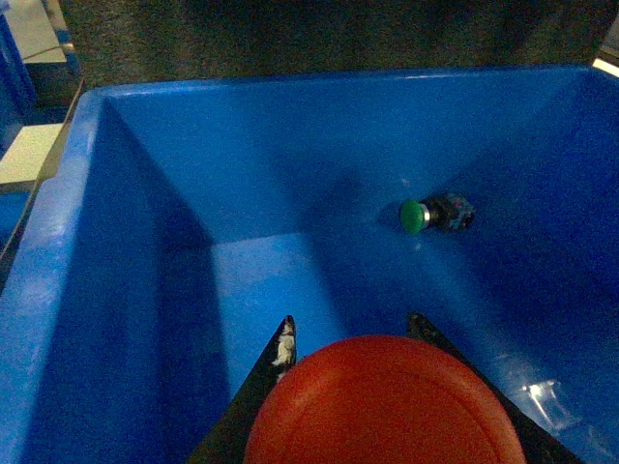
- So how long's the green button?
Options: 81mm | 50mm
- 81mm
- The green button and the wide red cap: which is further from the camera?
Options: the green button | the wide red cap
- the green button
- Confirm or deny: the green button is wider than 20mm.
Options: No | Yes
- Yes
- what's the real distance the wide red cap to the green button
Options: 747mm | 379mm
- 379mm
